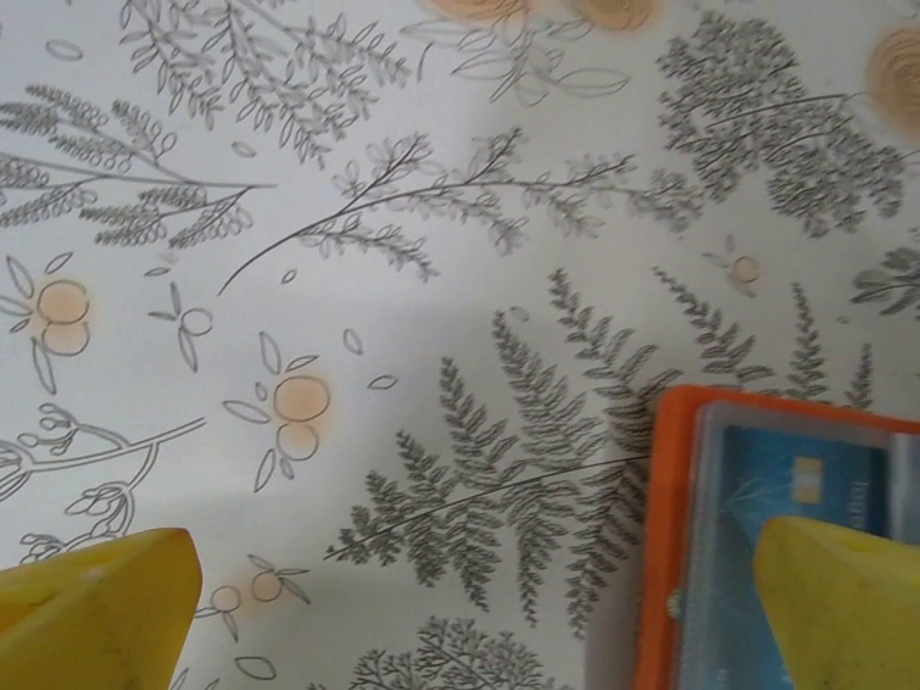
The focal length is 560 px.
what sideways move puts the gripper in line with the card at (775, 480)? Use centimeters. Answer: right: 7.3 centimeters
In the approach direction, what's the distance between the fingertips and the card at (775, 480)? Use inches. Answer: 1.5 inches
